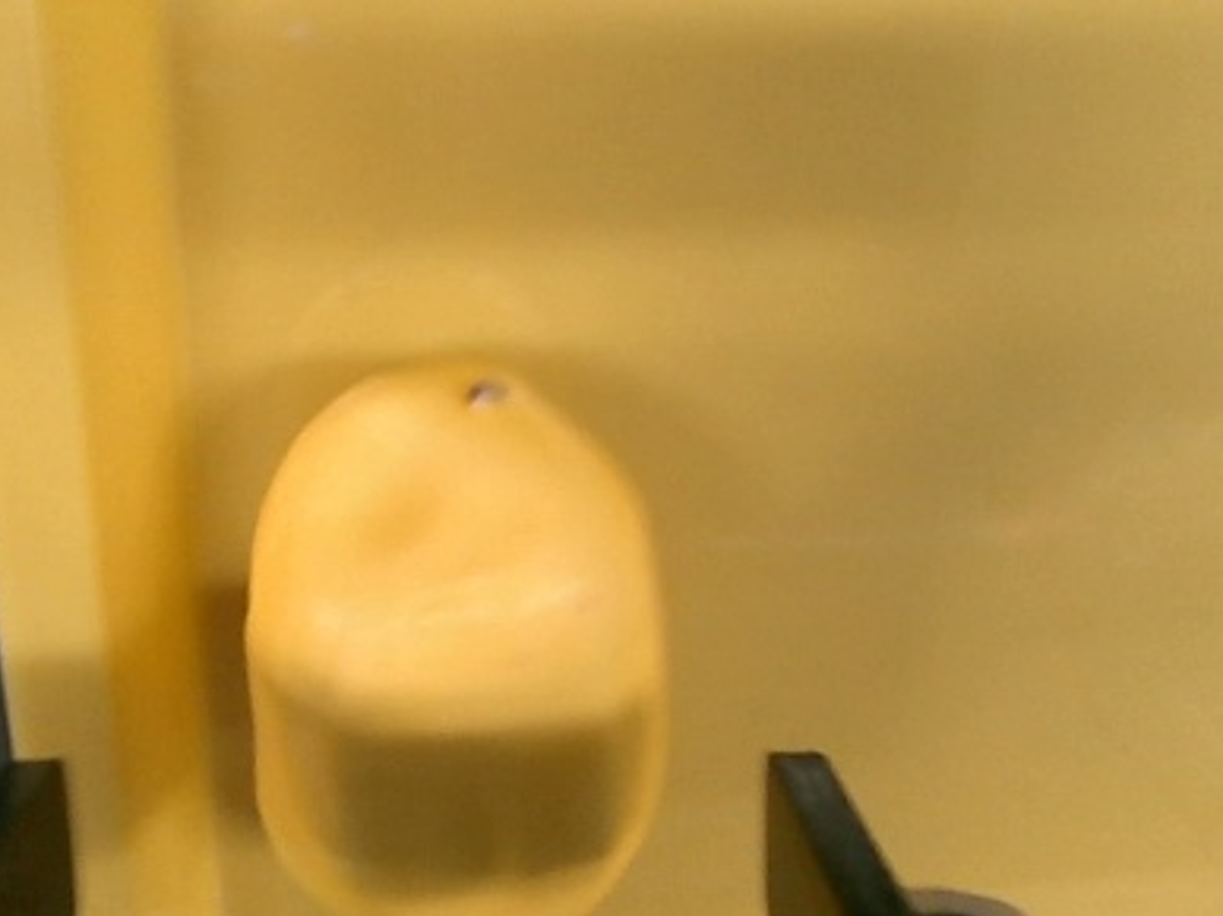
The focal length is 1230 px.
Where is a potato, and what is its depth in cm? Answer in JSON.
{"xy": [459, 652], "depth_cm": 16.4}
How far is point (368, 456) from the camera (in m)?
0.17
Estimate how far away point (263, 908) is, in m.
0.23
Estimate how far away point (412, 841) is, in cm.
17.5
